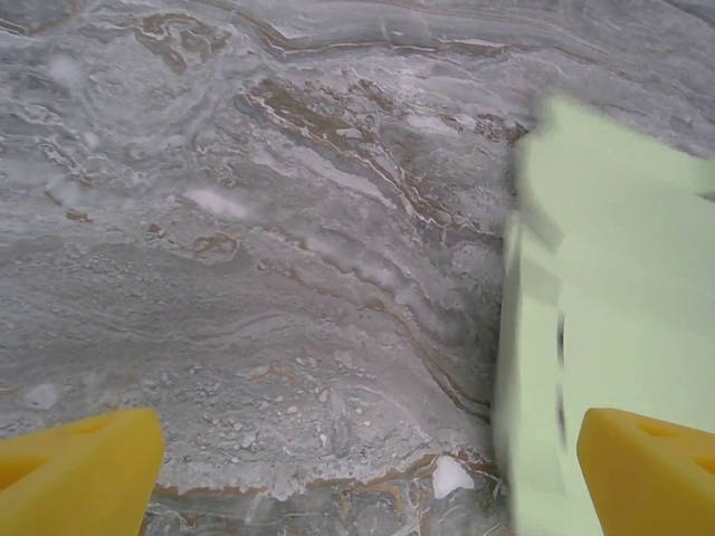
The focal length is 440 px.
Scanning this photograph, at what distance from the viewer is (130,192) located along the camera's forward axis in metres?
0.22

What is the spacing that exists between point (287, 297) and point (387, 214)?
8.0 cm

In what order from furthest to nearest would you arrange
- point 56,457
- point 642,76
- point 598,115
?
point 642,76, point 598,115, point 56,457

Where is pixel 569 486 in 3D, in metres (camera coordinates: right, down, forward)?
(0.105, 0.111, 0.221)

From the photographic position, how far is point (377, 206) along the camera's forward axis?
26.1cm

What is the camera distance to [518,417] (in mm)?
223

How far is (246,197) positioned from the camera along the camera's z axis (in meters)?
0.24

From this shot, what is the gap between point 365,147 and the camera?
0.908ft

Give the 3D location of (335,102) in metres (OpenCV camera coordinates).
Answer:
(-0.018, -0.108, 0.285)

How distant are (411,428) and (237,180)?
15.8 cm

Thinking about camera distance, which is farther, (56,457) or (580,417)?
(580,417)

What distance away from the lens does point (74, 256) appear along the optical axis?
19.7 cm

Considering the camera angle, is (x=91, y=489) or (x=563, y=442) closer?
(x=91, y=489)

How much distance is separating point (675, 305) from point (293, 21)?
1.089 ft

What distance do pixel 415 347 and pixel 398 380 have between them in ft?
0.07

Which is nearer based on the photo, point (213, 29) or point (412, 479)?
point (412, 479)

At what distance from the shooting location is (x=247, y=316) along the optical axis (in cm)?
21.1

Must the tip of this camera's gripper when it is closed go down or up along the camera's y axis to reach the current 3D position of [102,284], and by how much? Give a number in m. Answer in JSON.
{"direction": "up", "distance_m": 0.028}

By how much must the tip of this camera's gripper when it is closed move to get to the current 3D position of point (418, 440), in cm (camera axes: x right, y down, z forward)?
(2.6, 4.8, 11.9)

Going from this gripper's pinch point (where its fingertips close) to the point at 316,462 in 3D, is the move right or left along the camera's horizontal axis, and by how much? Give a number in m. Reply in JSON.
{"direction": "left", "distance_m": 0.022}

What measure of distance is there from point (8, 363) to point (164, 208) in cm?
9.3

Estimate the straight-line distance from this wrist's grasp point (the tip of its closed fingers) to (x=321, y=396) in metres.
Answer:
0.12

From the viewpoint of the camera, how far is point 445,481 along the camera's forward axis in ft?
0.68

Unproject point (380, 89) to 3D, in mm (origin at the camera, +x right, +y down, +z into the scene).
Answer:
(12, -123, 302)

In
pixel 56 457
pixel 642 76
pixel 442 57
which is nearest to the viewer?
pixel 56 457

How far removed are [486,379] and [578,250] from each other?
121 millimetres

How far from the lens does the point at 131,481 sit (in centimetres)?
8.3
